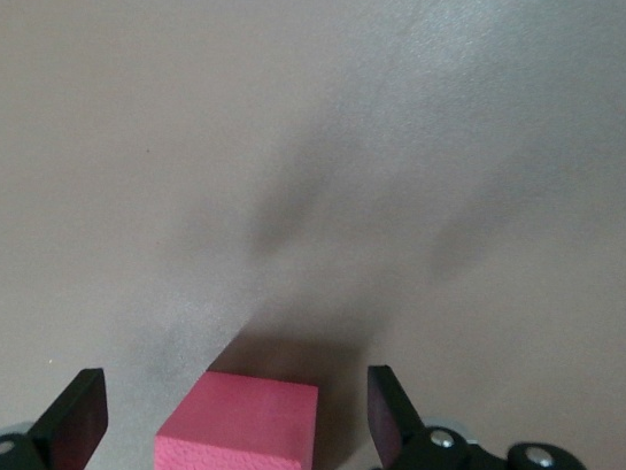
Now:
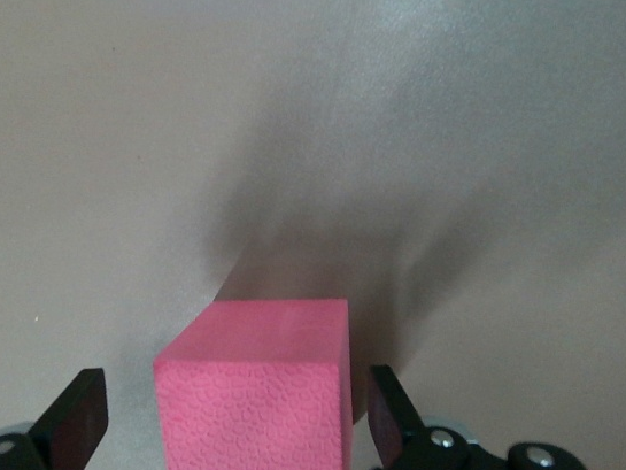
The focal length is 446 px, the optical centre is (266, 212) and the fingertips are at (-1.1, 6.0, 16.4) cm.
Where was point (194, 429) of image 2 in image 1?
out of view
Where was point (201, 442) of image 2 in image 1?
out of view
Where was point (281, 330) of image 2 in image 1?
[260, 416]
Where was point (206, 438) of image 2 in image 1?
out of view
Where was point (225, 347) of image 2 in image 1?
[213, 429]
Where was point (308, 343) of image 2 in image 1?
[280, 434]
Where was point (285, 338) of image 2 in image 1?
[262, 426]
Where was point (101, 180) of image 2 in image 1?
[123, 255]
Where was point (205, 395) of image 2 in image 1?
[193, 469]
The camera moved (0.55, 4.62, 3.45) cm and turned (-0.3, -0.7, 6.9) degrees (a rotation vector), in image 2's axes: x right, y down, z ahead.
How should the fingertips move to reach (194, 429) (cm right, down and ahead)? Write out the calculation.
In image 1: out of view, so can't triangulate
Depth: about 14.6 cm
Right of the camera = (x - centre x) * depth / focal length = (194 - 266) * 14.6 / 446 = -2.4 cm
Down from the camera = (y - centre y) * depth / focal length = (429 - 212) * 14.6 / 446 = 7.1 cm
Offset = (right, down, depth) - fingertips = (-2.4, 7.1, 14.6) - (-1.1, 6.0, 16.4) = (-1.3, 1.1, -1.8) cm
Between the fingers? yes
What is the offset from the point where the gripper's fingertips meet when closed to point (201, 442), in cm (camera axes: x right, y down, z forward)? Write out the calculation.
In image 1: out of view, so can't triangulate
Depth: about 14.6 cm
Right of the camera = (x - centre x) * depth / focal length = (201 - 266) * 14.6 / 446 = -2.1 cm
Down from the camera = (y - centre y) * depth / focal length = (442 - 212) * 14.6 / 446 = 7.5 cm
Offset = (right, down, depth) - fingertips = (-2.1, 7.5, 14.6) - (-1.1, 6.0, 16.4) = (-1.0, 1.5, -1.8) cm
Between the fingers? maybe
